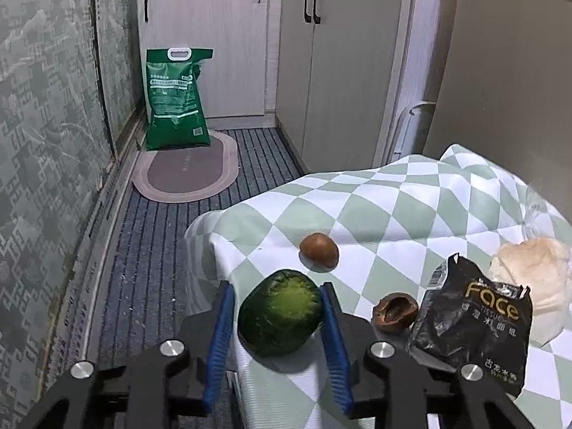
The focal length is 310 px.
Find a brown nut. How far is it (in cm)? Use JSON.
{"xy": [318, 250], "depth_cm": 15.6}
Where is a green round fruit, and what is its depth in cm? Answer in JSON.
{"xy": [280, 320], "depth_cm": 10.1}
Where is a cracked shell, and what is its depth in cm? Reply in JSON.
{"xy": [394, 312], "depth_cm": 13.0}
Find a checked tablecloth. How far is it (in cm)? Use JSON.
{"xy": [384, 200], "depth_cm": 19.1}
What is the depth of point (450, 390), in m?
0.062
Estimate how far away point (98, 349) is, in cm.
51.7
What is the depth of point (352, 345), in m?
0.082
